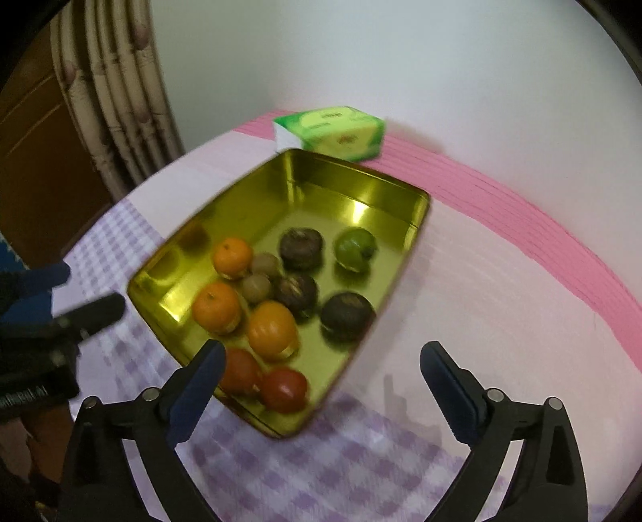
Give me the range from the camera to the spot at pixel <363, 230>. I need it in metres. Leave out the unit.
0.206
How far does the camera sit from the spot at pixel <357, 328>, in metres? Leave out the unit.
0.161
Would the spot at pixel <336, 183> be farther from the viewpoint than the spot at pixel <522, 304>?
Yes.
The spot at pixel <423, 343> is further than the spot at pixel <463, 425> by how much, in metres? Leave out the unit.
0.119
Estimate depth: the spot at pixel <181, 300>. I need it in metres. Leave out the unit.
0.202
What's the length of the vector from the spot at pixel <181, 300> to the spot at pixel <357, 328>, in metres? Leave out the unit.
0.160
